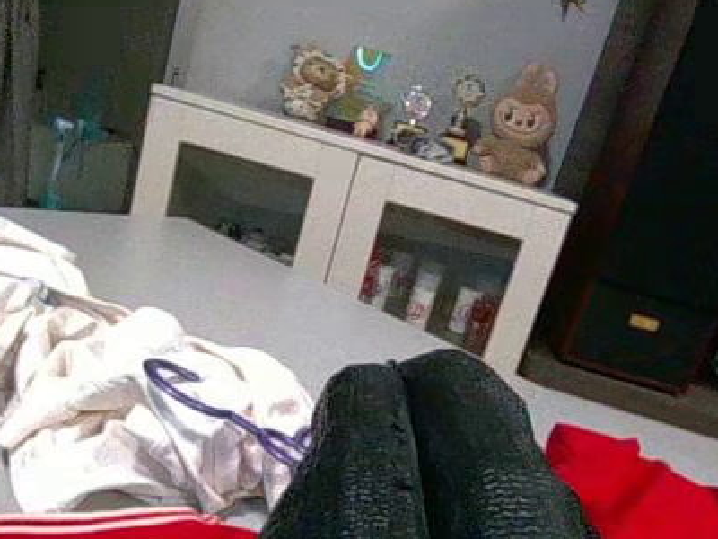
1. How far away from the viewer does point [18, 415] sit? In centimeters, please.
35.3 cm
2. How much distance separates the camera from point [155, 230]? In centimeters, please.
97.9 cm
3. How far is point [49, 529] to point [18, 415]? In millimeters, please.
79 mm
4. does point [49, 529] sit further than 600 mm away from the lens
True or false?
false
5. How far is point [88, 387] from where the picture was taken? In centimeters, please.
35.2 cm
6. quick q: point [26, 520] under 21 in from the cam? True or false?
true
